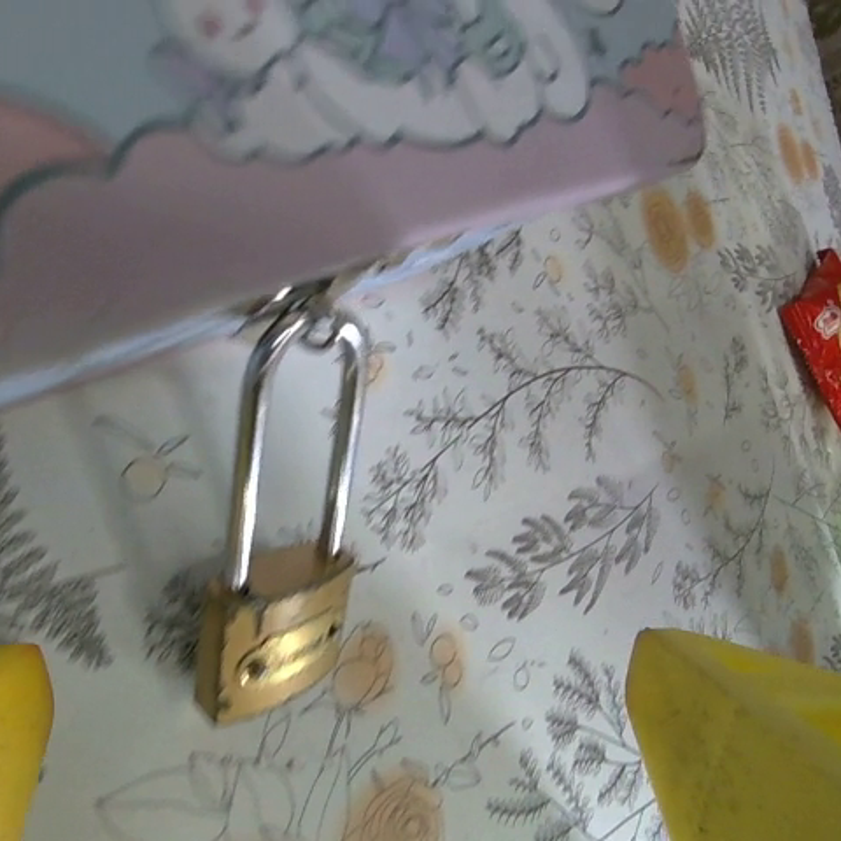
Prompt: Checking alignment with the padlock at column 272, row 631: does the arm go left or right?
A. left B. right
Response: A. left

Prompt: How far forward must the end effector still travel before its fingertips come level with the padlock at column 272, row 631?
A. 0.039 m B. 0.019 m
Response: B. 0.019 m

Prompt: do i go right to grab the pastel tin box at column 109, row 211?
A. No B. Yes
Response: A. No

